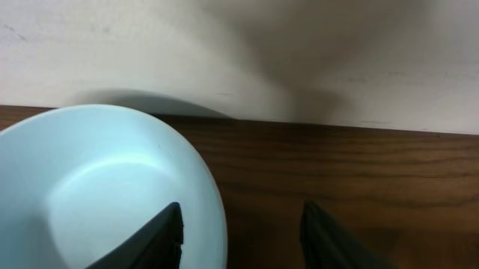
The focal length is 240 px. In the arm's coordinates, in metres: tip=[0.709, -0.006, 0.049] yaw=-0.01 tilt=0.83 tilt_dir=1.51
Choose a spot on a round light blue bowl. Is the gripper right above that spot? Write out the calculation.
Round light blue bowl: at (97, 194)
Where the gripper would land: (232, 226)
Offset right in the image ≈ -0.080 m
Offset up in the image ≈ 0.016 m
Image right, in the arm's axes = (cos(yaw), sin(yaw)) = (cos(-0.01), sin(-0.01)) = (1.000, -0.010)
Image up, in the arm's axes = (-sin(yaw), cos(yaw)) = (0.010, 1.000)
Move = offset right × image right + offset up × image up = -0.080 × (1.000, -0.010) + 0.016 × (0.010, 1.000) = (-0.080, 0.017) m
New position = tip + move = (0.709, -0.006) + (-0.080, 0.017) = (0.629, 0.011) m
Length of the move = √((-0.080)² + 0.017²) = 0.082 m
Lined up (within 0.02 m)? 0.082 ≥ 0.02, so no
